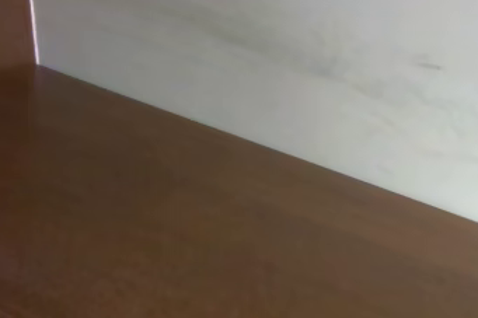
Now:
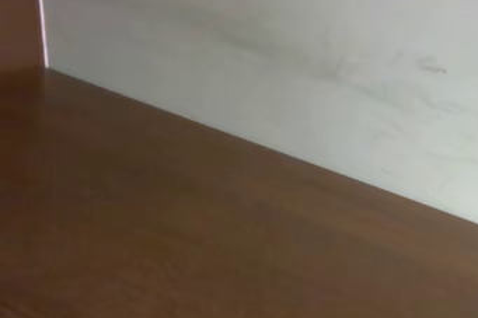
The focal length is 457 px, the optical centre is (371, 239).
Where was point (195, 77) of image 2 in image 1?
[189, 75]
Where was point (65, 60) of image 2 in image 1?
[56, 58]
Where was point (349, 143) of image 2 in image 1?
[344, 140]
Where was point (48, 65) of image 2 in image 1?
[39, 62]
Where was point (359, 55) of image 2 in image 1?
[353, 52]
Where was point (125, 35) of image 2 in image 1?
[117, 32]
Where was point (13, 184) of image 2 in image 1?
[4, 182]
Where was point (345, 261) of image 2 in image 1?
[340, 258]
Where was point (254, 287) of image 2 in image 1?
[249, 285]
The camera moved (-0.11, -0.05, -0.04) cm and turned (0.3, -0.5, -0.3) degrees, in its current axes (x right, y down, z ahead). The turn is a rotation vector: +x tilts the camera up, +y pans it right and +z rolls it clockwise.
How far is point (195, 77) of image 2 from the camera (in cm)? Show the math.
Same point in image 1: (189, 75)
Lens distortion: small
Corrected for the turn = (189, 75) rotated by (-0.3, 0.5, 0.3) degrees = (195, 77)
Shift in x = 195 - 195 = 0 px, too small to triangulate
Estimated depth ≈ 61.4 cm
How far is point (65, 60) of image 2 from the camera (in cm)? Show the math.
Same point in image 1: (56, 58)
Lens distortion: small
Corrected for the turn = (56, 58) rotated by (-0.3, 0.5, 0.3) degrees = (63, 60)
Shift in x = 63 - 65 = -2 px, too small to triangulate
Estimated depth ≈ 63.9 cm
